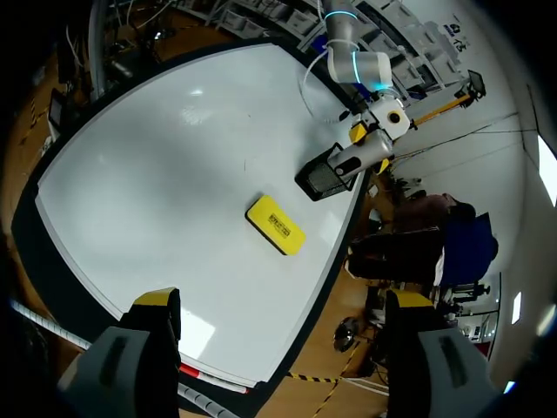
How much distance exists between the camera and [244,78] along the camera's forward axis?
0.378 meters

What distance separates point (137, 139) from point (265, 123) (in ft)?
0.886

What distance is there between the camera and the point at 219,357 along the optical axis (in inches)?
8.69

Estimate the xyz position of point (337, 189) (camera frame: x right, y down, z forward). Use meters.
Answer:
(0.105, -0.046, 0.343)

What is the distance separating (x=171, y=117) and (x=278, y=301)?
0.395m

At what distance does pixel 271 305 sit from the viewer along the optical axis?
0.294 m

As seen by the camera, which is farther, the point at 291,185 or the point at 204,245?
the point at 291,185

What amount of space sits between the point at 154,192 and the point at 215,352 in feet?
0.898

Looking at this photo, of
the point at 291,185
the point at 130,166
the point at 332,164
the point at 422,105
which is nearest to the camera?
the point at 130,166

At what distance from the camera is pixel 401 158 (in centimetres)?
220.2

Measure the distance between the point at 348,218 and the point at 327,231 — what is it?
0.090 meters

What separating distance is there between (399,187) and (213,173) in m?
2.970

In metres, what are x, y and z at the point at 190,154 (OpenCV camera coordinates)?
(-0.159, -0.101, 0.274)

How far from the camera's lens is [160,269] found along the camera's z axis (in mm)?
214

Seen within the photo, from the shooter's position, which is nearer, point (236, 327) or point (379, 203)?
point (236, 327)

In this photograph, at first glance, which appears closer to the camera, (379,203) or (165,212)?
(165,212)

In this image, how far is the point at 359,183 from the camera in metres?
0.519

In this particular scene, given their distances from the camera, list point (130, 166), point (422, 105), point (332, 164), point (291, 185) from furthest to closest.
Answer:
point (422, 105) > point (291, 185) > point (332, 164) > point (130, 166)

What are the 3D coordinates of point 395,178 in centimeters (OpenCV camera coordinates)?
(179.3, -56.3, 249.8)

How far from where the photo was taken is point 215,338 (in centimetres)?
22.8

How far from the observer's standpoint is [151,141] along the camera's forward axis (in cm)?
23.8

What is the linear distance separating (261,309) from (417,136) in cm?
266.1

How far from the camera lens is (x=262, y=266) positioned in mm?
303
